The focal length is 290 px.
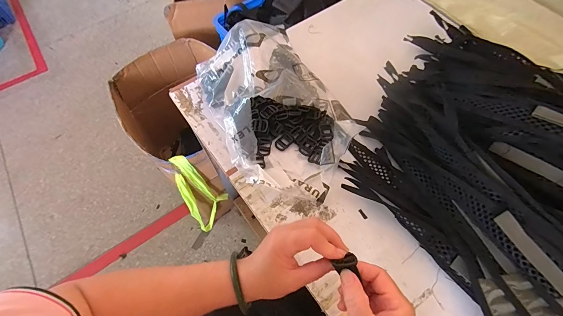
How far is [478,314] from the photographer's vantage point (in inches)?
16.11

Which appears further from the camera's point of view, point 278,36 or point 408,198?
point 278,36

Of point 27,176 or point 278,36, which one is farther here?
point 27,176

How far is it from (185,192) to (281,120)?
52.7 cm

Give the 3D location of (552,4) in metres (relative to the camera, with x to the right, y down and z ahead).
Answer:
(0.646, -0.369, 0.691)

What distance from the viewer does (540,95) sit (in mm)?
458

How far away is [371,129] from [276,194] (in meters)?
0.222

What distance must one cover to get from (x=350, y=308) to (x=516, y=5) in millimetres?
857

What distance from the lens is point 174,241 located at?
123.4 centimetres

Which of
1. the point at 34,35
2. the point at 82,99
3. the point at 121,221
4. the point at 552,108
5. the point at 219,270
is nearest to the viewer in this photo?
the point at 219,270

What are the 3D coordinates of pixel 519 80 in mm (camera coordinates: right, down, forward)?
(401, -131, 487)

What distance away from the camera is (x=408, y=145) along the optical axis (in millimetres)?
520

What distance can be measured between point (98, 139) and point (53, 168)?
0.780ft

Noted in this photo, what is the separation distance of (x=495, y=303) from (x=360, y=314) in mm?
245

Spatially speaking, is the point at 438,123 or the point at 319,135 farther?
the point at 319,135

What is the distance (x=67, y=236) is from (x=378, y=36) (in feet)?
4.718

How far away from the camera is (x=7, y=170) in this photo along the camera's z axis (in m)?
1.418

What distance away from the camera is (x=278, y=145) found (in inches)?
22.53

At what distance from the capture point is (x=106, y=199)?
1339 millimetres

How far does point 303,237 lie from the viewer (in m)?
0.302

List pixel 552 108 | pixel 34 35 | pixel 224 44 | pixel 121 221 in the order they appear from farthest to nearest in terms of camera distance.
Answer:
1. pixel 34 35
2. pixel 121 221
3. pixel 224 44
4. pixel 552 108

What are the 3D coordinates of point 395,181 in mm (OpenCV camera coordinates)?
(203, 41, 513)

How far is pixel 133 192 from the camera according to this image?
1355 mm
